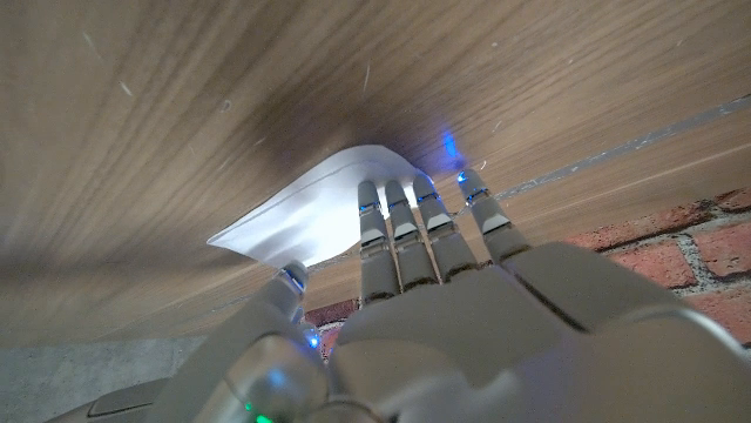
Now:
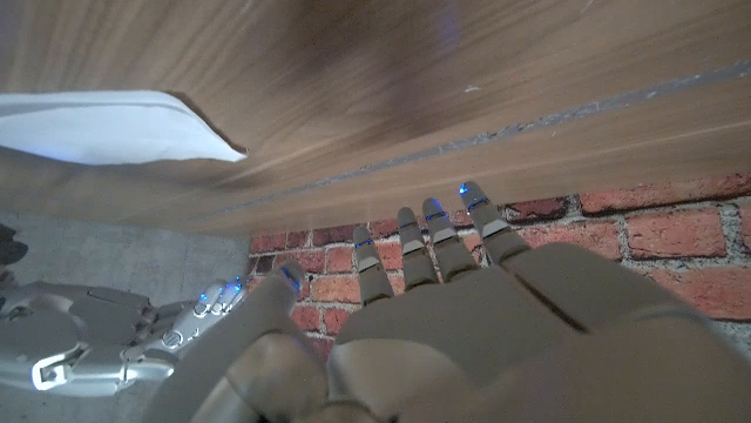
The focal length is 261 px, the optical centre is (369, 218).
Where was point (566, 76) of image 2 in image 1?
[503, 167]
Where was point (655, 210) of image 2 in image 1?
[622, 249]
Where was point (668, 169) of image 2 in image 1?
[619, 213]
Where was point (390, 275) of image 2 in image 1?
hidden
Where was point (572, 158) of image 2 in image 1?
[533, 218]
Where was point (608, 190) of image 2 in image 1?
[576, 235]
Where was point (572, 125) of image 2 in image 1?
[522, 196]
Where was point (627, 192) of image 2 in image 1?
[593, 234]
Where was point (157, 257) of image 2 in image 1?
[139, 372]
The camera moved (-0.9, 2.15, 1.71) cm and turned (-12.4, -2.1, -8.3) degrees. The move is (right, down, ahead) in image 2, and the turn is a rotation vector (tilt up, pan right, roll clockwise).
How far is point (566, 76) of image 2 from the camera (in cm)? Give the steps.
Match in image 1: (503, 167)
Lens distortion: small, but non-square pixels can throw off triangulation
Estimated depth ≈ 16.4 cm
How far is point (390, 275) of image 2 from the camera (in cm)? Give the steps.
Match in image 1: hidden, so can't triangulate
Estimated depth ≈ 56.4 cm
